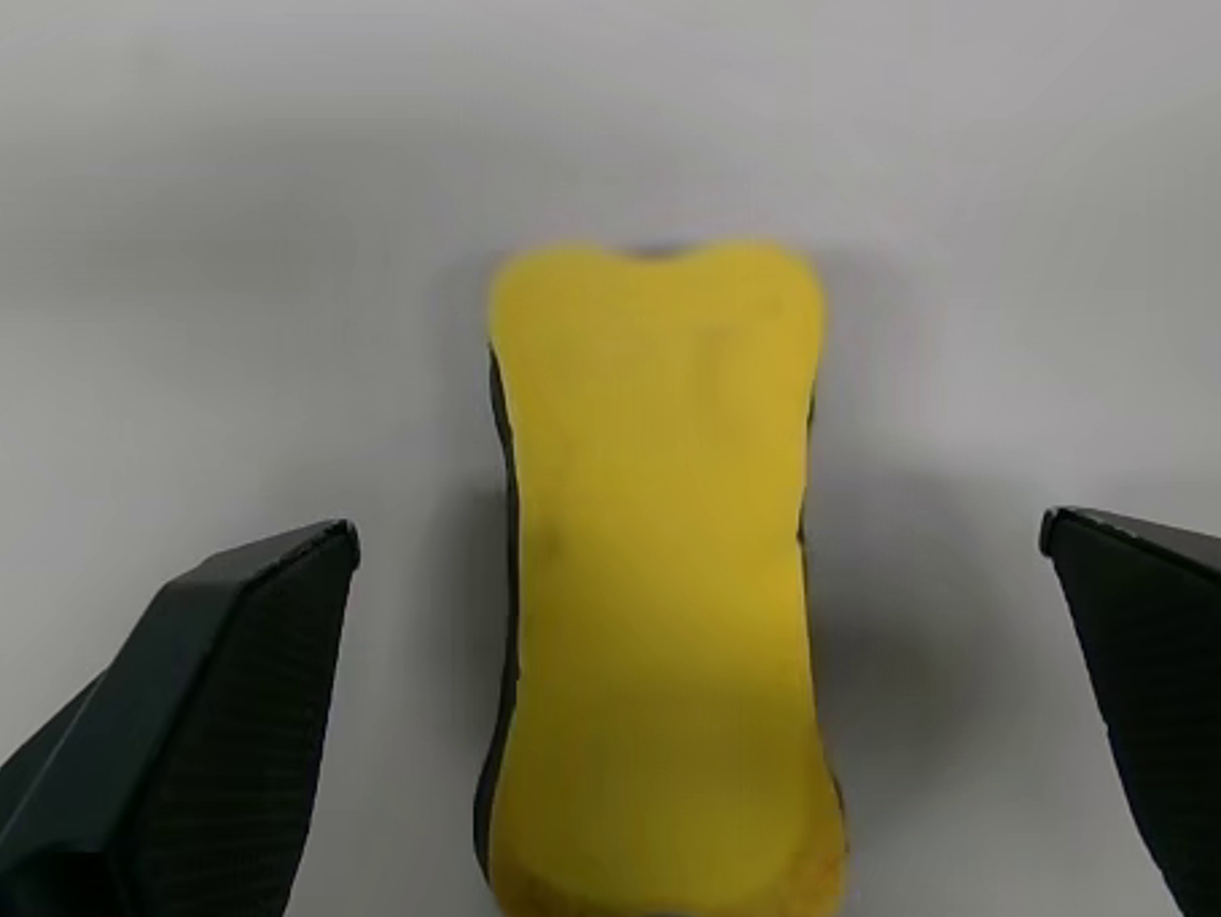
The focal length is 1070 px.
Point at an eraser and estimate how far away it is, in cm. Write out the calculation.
Pixel: (657, 587)
Edges: (662, 256), (662, 915)
Size in the image = 915 - 256 = 659 px
Actual size ~ 6.6 cm
Depth = focal length * actual size / size in the image = 1070 * 6.6 / 659 = 10.7 cm
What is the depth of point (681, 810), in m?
0.098
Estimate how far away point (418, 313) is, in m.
0.135
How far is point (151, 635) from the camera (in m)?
0.071
